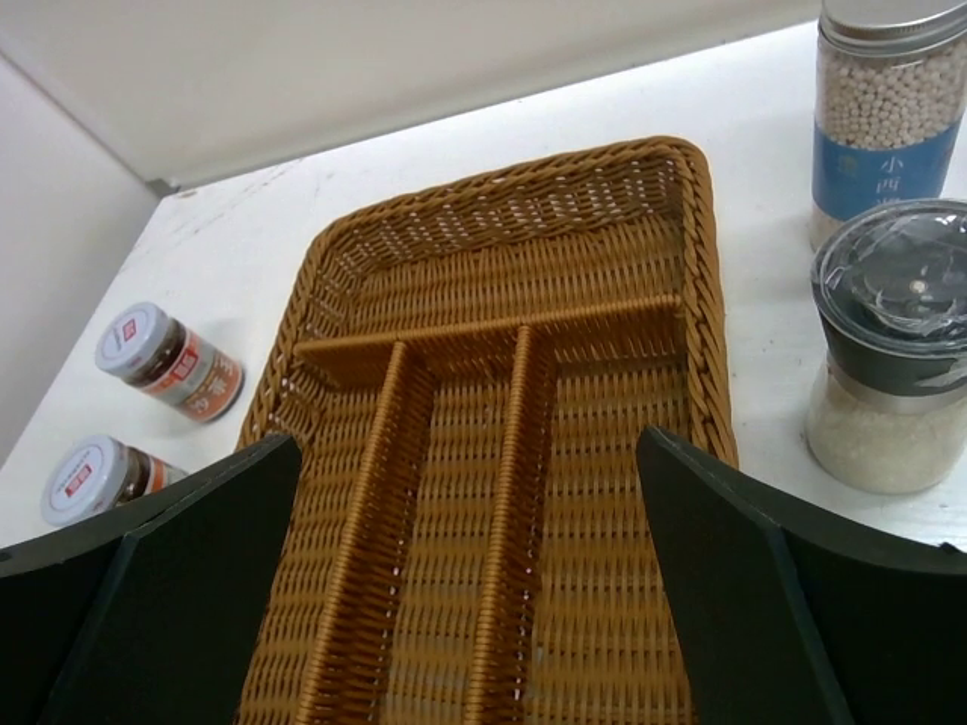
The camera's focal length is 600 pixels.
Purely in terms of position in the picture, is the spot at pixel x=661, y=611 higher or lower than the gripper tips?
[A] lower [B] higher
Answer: [A]
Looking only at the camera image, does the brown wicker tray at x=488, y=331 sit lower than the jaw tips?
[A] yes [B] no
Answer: [B]
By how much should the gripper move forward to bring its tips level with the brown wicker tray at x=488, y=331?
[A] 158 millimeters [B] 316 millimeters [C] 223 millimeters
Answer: [A]
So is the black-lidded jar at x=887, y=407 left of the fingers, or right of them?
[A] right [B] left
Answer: [A]
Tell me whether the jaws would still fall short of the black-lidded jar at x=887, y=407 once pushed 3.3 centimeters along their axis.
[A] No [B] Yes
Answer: [B]
